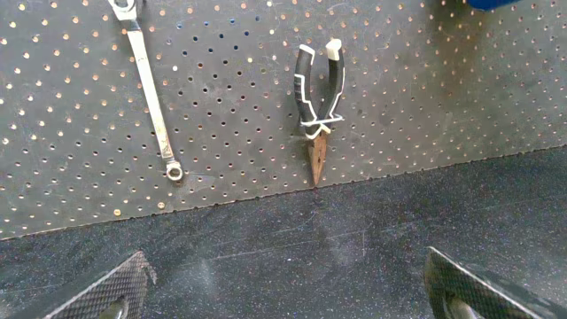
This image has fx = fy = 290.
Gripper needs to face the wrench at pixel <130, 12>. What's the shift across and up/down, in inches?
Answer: Go 5.6 in left and 3.1 in up.
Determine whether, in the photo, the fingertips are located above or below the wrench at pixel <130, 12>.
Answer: In the photo, the fingertips are below the wrench at pixel <130, 12>.
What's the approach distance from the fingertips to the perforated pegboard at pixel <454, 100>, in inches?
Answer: Approx. 11.8 in.
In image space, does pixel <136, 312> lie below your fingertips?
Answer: Yes.
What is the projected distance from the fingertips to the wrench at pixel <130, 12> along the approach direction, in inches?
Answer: 8.0 in along the approach axis.
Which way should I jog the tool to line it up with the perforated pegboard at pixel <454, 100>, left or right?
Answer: I'd say right.
